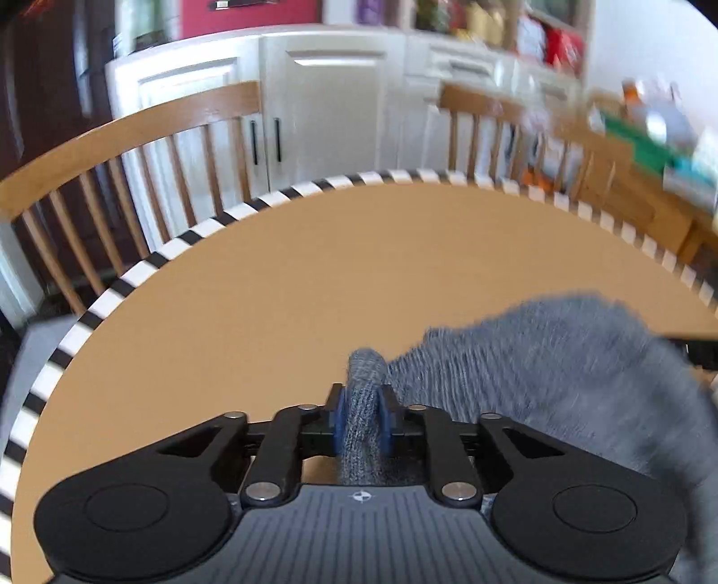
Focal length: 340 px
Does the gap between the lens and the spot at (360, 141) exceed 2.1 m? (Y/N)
N.

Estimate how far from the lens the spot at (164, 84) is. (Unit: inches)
Roughly 24.1 in.

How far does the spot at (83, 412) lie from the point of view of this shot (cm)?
Roughly 16.8 cm.

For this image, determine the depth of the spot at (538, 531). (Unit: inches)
Roughly 1.8 in.

